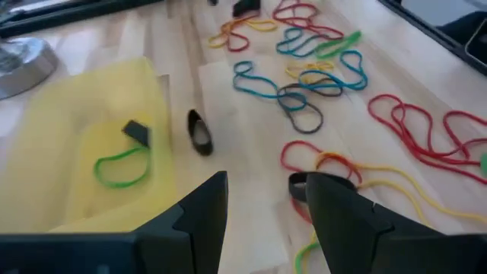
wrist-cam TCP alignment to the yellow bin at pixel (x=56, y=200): 0.196 metres to the left; 0.083 metres down
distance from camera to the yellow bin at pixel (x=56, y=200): 0.239 metres
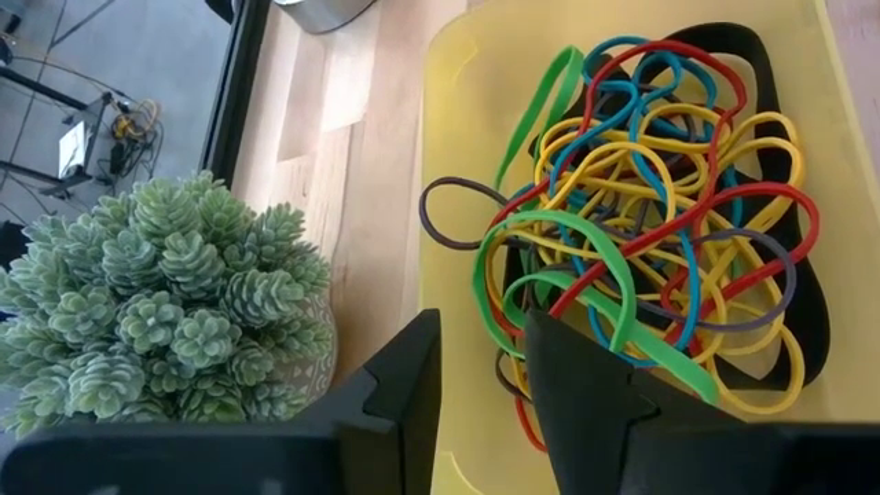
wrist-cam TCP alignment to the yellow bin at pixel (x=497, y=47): 0.012 metres to the right; 0.073 metres up
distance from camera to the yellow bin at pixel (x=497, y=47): 0.191 metres
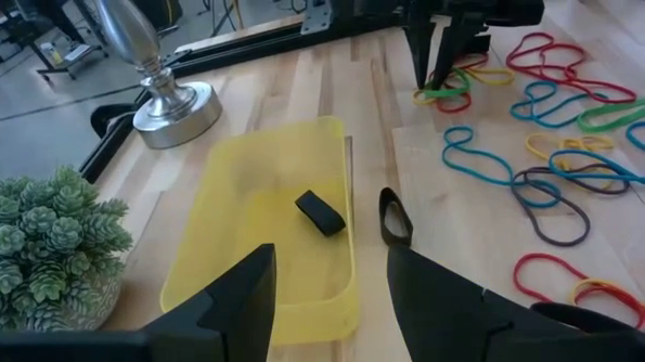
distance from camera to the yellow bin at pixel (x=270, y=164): 0.357 metres
